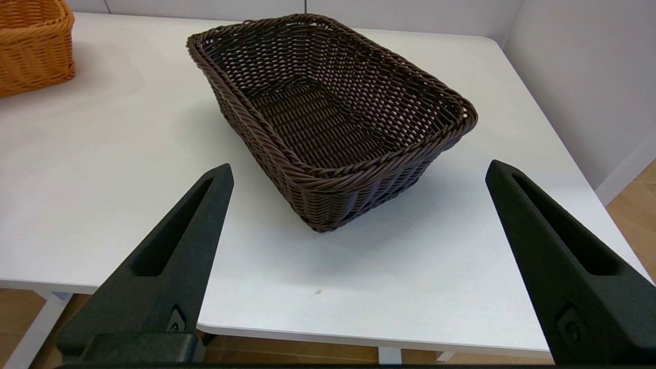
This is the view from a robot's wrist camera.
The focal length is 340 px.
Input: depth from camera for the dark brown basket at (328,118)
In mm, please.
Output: The camera is 492 millimetres from the dark brown basket at (328,118).
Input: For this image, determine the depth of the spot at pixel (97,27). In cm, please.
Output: 70.3 centimetres.
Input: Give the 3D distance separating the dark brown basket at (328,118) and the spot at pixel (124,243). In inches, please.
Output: Roughly 12.6 inches.
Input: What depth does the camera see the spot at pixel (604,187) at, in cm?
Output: About 46.8 centimetres from the camera.
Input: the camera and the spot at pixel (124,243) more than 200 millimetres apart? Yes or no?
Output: yes
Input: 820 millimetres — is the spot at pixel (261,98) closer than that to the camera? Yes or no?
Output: yes
